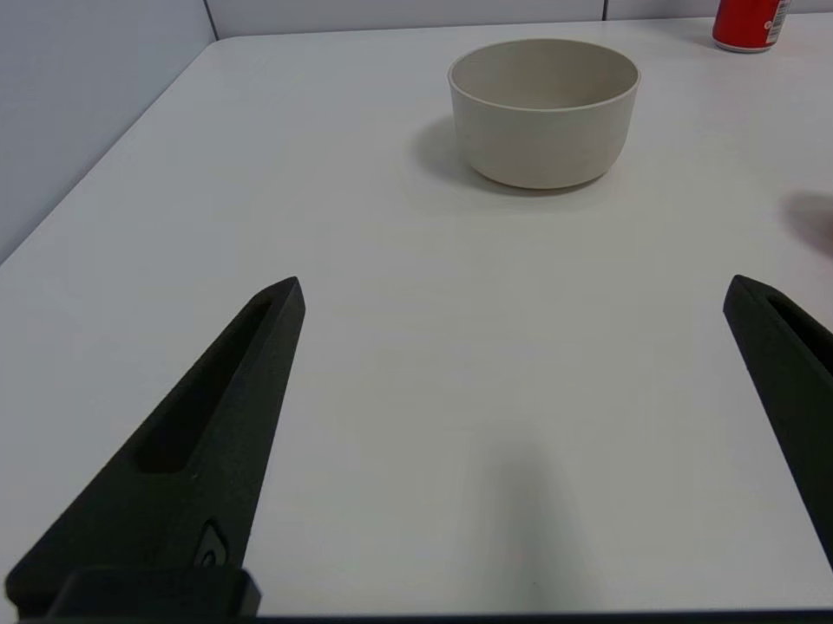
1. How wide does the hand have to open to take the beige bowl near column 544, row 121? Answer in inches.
About 3.9in
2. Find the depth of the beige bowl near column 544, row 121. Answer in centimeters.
About 28.5cm
